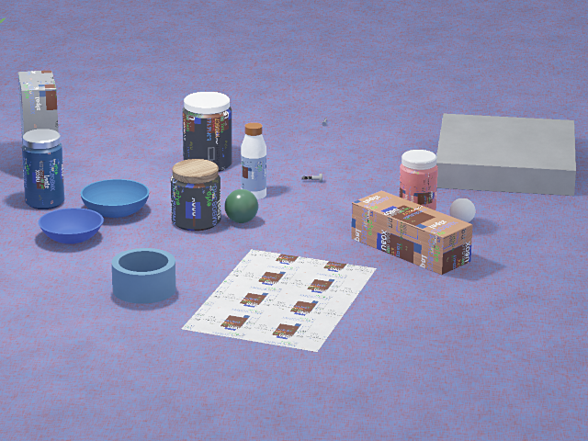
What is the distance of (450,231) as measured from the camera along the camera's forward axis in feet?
9.10

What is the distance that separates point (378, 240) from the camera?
9.374 feet

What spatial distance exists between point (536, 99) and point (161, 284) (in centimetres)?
113.7

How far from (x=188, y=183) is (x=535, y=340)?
0.65 meters

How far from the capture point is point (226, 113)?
10.258 ft

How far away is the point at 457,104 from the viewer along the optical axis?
11.464 ft

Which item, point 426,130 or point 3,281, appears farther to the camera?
point 426,130

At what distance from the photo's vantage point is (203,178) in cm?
288.8

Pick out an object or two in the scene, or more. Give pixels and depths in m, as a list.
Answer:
- ball [462,209]: 2.935 m
- bowl [115,197]: 3.029 m

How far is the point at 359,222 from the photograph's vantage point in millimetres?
2876

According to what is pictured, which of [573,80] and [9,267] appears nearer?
[9,267]

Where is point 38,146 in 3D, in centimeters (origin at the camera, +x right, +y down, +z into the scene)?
(-42.6, -12.3, 295.2)

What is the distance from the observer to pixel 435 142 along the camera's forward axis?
3.30 meters

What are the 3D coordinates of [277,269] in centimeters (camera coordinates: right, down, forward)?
(-2.5, 7.7, 279.1)

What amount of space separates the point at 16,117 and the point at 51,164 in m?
0.47

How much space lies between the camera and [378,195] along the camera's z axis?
2.90 metres

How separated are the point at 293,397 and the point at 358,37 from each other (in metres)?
1.60

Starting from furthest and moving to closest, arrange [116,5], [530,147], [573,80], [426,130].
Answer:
[116,5] → [573,80] → [426,130] → [530,147]
